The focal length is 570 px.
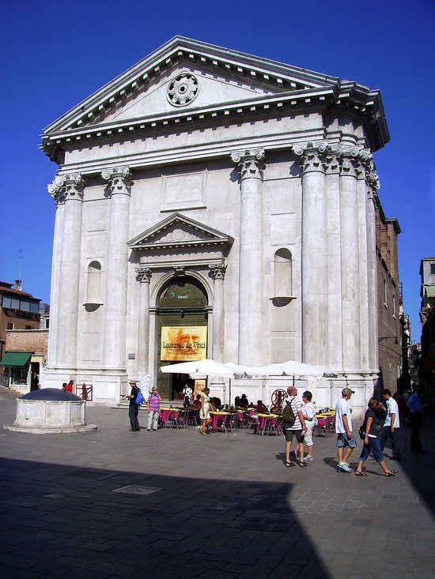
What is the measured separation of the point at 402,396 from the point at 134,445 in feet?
57.7

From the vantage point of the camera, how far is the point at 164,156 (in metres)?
29.6

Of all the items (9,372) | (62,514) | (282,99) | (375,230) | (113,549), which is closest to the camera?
(113,549)

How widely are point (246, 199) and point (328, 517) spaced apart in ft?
66.6

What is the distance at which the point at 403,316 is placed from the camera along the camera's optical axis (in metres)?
69.1

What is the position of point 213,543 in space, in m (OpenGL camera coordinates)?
(-0.04, -3.20, -7.20)

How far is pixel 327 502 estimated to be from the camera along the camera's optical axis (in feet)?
31.1

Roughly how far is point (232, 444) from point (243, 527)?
8818 mm

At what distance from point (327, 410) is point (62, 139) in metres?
20.8

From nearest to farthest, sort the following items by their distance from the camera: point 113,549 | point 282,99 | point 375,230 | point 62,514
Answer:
point 113,549, point 62,514, point 282,99, point 375,230

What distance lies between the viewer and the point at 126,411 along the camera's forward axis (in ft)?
87.4

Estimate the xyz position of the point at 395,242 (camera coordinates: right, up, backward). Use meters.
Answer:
(15.29, 4.09, -49.38)

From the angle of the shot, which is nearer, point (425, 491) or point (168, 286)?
point (425, 491)

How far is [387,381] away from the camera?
120ft

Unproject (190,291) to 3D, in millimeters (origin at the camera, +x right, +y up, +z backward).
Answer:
(-1392, -121, -29250)

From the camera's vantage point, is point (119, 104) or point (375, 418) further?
point (119, 104)

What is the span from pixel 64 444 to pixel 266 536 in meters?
9.24

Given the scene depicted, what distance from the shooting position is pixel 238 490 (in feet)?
34.1

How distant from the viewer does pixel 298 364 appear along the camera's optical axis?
2159 centimetres

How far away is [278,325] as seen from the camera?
26609 mm

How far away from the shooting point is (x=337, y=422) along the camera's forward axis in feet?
41.1

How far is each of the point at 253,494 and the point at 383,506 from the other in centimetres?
220

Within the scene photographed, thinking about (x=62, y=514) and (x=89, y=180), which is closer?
(x=62, y=514)
